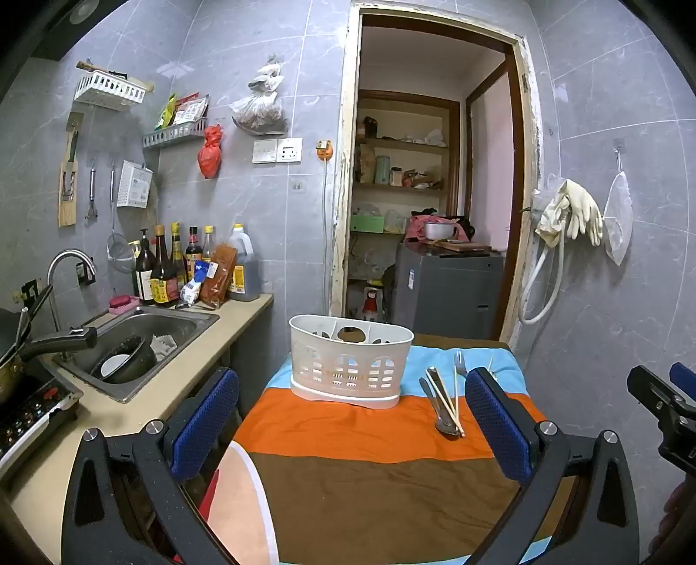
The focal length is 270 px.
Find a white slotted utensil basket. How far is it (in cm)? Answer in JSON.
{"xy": [350, 363], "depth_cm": 37.8}
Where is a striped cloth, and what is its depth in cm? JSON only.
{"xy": [348, 434], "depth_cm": 34.5}
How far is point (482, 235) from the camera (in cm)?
159.2
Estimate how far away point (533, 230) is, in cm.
81.2
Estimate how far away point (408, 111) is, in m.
1.834
